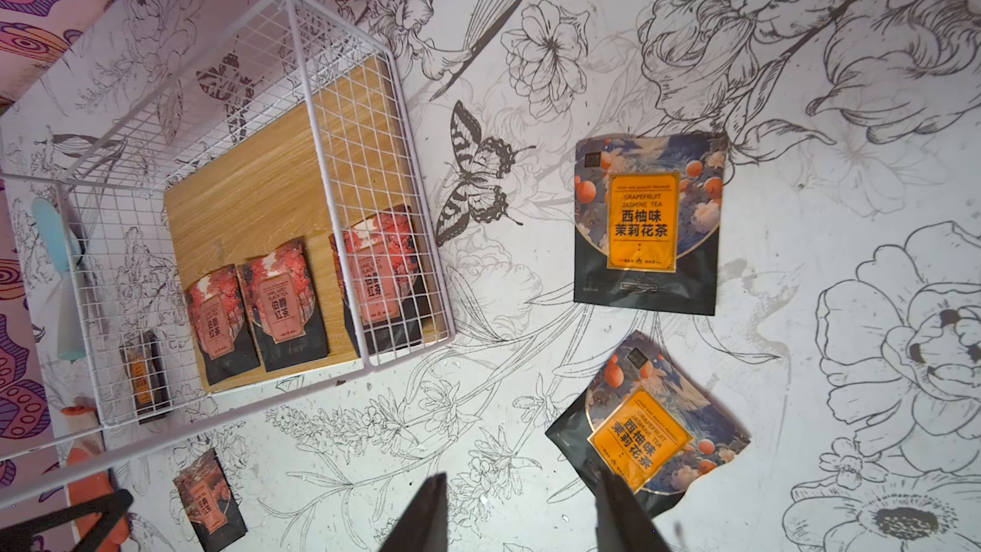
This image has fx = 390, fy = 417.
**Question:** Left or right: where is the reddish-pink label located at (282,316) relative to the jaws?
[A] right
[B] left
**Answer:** [B] left

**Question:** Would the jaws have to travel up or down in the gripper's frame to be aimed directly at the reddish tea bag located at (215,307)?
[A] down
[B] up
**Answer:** [A] down

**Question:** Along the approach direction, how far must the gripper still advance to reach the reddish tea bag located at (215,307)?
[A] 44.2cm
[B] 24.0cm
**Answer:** [B] 24.0cm

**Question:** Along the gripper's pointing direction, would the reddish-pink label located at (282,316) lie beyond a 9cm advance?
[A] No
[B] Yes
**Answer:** [B] Yes

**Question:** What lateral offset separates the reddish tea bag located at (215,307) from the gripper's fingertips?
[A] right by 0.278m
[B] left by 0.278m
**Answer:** [B] left by 0.278m

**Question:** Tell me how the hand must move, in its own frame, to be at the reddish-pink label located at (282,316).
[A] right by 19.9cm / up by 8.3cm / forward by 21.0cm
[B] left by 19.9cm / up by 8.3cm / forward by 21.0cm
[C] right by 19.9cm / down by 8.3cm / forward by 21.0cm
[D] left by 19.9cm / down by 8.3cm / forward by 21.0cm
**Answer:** [D] left by 19.9cm / down by 8.3cm / forward by 21.0cm

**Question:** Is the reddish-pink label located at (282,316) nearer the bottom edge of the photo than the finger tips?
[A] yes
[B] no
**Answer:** [B] no

